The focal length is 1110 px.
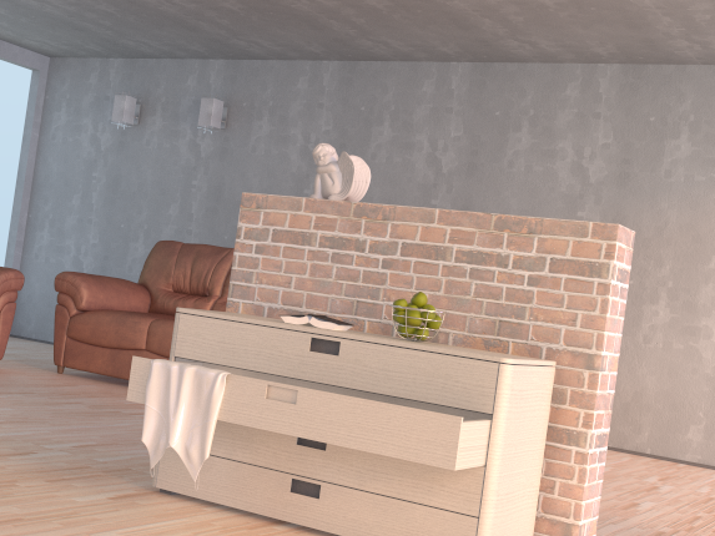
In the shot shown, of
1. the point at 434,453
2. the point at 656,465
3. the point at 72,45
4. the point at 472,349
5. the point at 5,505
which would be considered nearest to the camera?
the point at 434,453

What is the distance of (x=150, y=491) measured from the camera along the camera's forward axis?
3.61 m

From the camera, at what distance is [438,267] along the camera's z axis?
3.70 meters

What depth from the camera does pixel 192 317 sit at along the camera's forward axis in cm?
359

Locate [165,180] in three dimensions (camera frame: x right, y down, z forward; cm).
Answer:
(-155, -71, 891)

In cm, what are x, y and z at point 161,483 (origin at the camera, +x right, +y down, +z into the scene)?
(-64, 70, 359)

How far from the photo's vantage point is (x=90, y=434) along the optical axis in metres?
4.66

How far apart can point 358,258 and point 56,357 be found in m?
3.72

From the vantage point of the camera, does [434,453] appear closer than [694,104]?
Yes

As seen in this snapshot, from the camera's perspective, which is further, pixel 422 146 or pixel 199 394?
pixel 422 146

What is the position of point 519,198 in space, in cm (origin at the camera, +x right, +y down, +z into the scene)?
(109, -46, 747)

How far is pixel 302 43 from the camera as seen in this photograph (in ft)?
25.6

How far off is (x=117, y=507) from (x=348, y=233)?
1228mm

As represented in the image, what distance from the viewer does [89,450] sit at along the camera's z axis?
4.24 metres

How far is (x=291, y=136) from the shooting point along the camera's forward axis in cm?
837

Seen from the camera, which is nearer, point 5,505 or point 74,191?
point 5,505

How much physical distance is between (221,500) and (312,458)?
14.2 inches

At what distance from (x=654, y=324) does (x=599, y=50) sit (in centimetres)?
175

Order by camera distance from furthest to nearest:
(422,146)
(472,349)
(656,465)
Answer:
(422,146), (656,465), (472,349)

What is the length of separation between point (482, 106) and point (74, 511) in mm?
5127

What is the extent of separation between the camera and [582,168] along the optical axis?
7283 millimetres

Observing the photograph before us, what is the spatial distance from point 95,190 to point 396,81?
2866 millimetres

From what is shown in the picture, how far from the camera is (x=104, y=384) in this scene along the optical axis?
671cm
